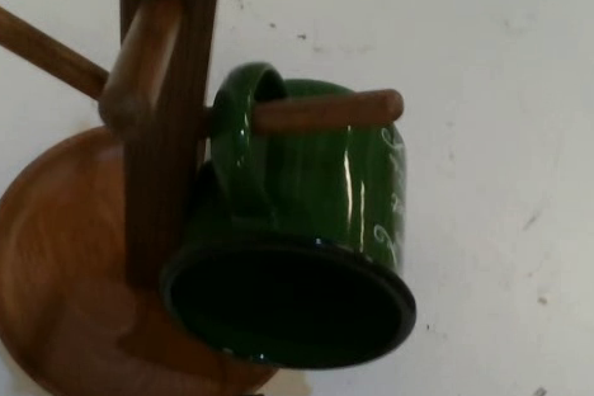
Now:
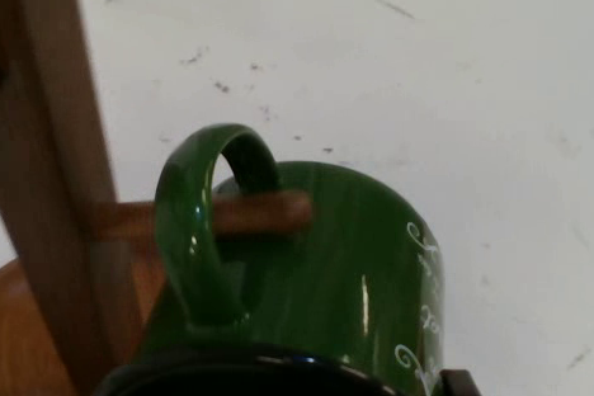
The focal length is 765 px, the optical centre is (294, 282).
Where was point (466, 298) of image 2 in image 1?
[437, 172]
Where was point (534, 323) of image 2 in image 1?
[495, 189]
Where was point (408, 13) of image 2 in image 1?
out of view
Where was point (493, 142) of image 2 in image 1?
[447, 27]
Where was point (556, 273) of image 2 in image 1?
[509, 145]
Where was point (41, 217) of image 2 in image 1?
[167, 125]
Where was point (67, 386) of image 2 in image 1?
[112, 272]
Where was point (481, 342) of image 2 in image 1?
[453, 209]
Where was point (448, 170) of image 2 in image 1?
[411, 55]
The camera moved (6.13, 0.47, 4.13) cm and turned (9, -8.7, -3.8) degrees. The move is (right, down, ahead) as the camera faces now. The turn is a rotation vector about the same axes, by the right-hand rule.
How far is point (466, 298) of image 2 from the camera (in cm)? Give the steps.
In image 1: (437, 172)
Lens distortion: small
Corrected for the turn = (437, 172) rotated by (-9, 8.7, 3.8) degrees = (563, 305)
Parallax in x = 563 − 466 = 97 px
Pixels from centre = 563 − 294 = 269 px
Depth = (focal length × move right − pixels from centre × move ahead) / parallax = (765 × 6.13 − 269 × 4.13) / 97 = (4689.45 − 1110.97) / 97 = 3578.48 / 97 = 36.9 cm
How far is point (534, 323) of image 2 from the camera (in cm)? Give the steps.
In image 1: (495, 189)
Lens distortion: small
Corrected for the turn = (495, 189) rotated by (-9, 8.7, 3.8) degrees = (626, 326)
Parallax in x = 626 − 534 = 92 px
Pixels from centre = 626 − 294 = 332 px
Depth = (focal length × move right − pixels from centre × move ahead) / parallax = (765 × 6.13 − 332 × 4.13) / 92 = (4689.45 − 1371.16) / 92 = 3318.29 / 92 = 36.1 cm
